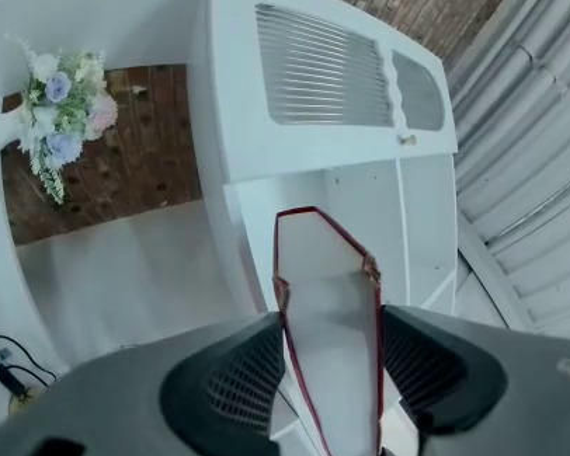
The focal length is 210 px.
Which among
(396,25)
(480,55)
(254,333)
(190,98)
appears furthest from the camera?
(480,55)

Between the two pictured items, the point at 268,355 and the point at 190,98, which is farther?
the point at 190,98

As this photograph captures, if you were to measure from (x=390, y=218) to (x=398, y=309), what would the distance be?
375mm

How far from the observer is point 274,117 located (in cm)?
23.1

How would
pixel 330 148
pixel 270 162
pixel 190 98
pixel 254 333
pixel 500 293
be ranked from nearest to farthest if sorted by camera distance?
pixel 254 333, pixel 270 162, pixel 330 148, pixel 190 98, pixel 500 293

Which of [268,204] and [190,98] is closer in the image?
[190,98]

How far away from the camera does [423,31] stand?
0.54 meters

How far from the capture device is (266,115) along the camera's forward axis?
22.3cm

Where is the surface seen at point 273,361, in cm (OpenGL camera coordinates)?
(-0.7, -6.2, -9.2)

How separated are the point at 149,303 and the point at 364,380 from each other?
0.84m

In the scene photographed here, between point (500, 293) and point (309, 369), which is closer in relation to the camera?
point (309, 369)

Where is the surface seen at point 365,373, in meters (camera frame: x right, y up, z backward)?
(0.041, -0.081, -0.099)

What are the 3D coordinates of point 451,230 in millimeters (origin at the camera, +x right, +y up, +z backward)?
(535, -19, -559)

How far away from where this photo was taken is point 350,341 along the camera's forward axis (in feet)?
0.32

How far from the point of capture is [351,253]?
0.324 ft

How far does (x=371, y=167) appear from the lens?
421 millimetres

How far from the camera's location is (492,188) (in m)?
1.05

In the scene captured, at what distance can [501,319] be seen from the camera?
1.02 metres

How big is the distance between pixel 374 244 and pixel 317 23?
465mm

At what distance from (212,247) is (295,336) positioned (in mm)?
840

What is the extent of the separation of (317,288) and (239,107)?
0.20 metres

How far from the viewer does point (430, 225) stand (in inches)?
24.04

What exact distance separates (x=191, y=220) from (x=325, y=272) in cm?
92.6
